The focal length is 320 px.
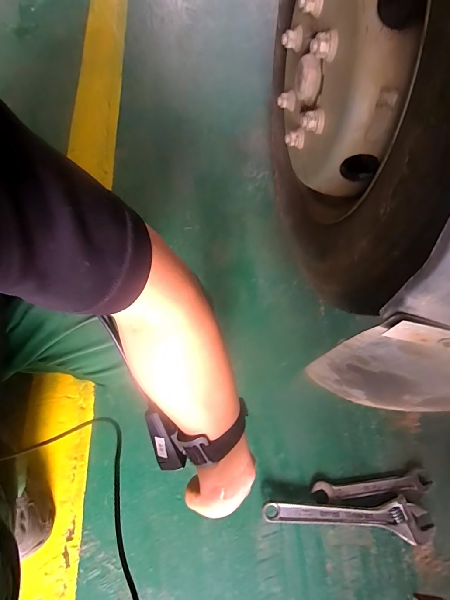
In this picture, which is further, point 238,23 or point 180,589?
point 238,23

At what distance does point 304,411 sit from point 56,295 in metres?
0.54

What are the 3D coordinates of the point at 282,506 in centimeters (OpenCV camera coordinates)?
(9.7, 35.1, 54.0)

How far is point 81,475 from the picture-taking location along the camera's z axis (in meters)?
0.57

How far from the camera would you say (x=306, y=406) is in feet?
2.03

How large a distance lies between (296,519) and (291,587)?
10.0 cm

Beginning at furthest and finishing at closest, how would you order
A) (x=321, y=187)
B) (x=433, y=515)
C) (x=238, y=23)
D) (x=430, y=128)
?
(x=238, y=23) → (x=433, y=515) → (x=321, y=187) → (x=430, y=128)

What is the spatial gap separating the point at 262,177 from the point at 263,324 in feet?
1.24

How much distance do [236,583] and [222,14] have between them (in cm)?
146.3

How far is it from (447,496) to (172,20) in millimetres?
1413

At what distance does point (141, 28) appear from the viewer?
980mm

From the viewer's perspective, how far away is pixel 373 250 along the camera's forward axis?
1.176ft

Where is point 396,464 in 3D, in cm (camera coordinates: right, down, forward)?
(31.4, 30.1, 58.0)

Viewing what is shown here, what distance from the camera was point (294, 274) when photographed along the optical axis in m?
0.71

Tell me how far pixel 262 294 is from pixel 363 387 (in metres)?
0.34

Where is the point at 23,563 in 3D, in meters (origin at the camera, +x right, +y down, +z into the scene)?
(-0.328, 0.430, 0.518)

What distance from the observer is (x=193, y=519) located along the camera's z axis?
54.6 cm

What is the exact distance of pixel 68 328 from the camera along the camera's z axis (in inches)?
13.21

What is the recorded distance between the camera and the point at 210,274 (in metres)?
0.69

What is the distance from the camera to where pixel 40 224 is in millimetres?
158

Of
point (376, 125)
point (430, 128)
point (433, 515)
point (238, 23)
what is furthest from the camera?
point (238, 23)

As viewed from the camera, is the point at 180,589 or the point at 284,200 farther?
the point at 284,200
